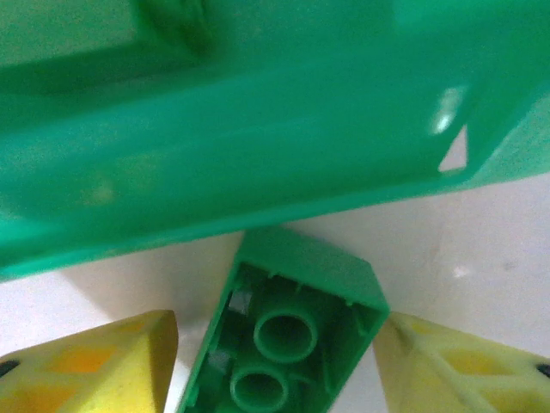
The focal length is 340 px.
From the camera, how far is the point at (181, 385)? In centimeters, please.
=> Approximately 10.5 cm
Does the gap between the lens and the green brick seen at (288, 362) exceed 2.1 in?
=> Yes
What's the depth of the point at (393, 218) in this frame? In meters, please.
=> Approximately 0.084 m
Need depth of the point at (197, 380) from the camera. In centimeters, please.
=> Approximately 8.0 cm
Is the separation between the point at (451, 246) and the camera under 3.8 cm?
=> No
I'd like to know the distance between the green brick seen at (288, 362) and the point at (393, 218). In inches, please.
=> Approximately 1.7 in
